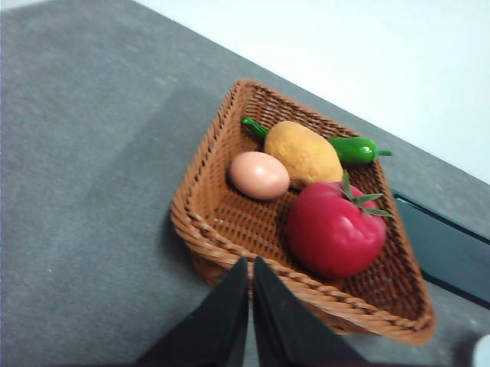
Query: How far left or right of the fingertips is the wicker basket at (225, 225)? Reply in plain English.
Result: 2.2 centimetres to the left.
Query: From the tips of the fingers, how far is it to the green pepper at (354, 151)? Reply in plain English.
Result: Around 31.0 centimetres, I'd say.
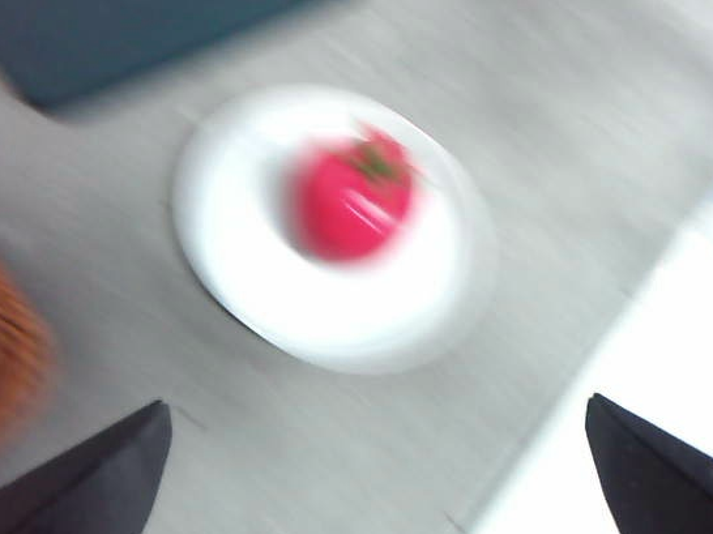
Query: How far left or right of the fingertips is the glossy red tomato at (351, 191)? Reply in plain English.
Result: 1.7 centimetres to the left.
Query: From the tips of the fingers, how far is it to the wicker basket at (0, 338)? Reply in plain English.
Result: Around 19.1 centimetres, I'd say.
